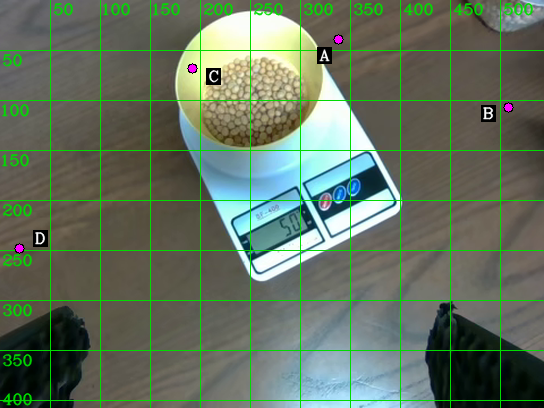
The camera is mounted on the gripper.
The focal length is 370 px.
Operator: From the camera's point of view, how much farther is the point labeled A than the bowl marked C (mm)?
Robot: 77 millimeters
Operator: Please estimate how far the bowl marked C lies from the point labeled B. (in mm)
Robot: 300 millimeters
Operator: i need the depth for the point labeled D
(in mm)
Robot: 356 millimeters
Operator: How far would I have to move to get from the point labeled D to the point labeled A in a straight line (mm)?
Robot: 387 millimeters
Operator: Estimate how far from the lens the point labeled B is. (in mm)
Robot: 359 millimeters
